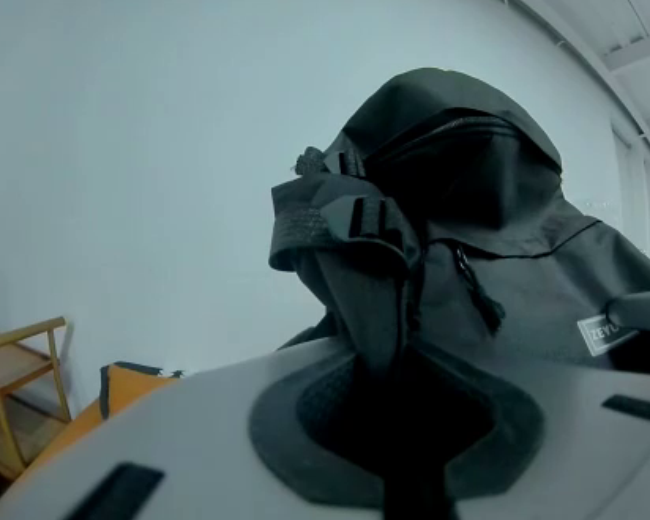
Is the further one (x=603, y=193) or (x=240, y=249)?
(x=603, y=193)

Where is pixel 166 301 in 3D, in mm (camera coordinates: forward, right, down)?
(656, -449, 128)

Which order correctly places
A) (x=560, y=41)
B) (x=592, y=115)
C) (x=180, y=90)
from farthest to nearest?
(x=592, y=115)
(x=560, y=41)
(x=180, y=90)

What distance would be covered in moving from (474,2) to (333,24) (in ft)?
3.231

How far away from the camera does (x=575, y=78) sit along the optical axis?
34.10 inches

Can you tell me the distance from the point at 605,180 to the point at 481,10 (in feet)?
5.436

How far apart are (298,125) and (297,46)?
304 millimetres

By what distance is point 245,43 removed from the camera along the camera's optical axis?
1.953 feet

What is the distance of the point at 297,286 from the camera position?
709mm

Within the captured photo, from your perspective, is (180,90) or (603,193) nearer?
(180,90)

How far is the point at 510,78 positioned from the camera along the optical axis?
0.761m

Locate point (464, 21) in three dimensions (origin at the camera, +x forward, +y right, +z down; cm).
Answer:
(68.9, 64.3, -120.2)

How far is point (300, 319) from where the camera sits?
718mm

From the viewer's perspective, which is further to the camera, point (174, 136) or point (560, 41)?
point (560, 41)

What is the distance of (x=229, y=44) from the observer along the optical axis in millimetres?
589

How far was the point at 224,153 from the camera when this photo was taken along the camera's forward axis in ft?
2.091

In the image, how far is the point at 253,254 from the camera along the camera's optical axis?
68.0 centimetres

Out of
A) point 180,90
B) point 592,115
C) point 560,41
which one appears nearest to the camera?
point 180,90

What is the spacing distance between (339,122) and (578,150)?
165.2 cm

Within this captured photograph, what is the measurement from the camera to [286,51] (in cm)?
61.8

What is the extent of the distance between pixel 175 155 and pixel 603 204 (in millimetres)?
1880

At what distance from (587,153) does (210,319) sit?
7.672 feet

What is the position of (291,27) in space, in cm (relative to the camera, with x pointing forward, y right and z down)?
(60.6, -16.8, -78.5)
